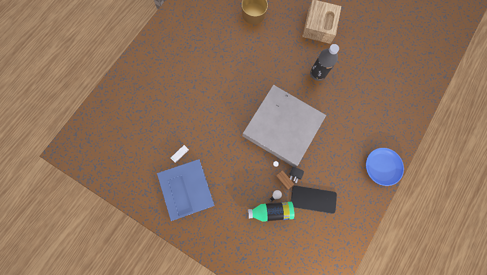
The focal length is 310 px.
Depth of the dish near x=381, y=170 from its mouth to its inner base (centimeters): 2.0 cm
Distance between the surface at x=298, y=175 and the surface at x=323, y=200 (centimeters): 12.4 cm
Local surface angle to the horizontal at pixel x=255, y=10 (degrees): 0 deg
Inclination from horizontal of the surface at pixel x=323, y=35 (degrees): 90 deg
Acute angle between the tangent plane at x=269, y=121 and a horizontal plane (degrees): 0 deg
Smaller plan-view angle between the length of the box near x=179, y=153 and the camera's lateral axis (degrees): 46 deg
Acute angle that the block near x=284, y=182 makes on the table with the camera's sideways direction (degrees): 50 deg
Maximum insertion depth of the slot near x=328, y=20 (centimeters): 1.9 cm
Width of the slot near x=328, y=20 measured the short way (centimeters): 3.5 cm
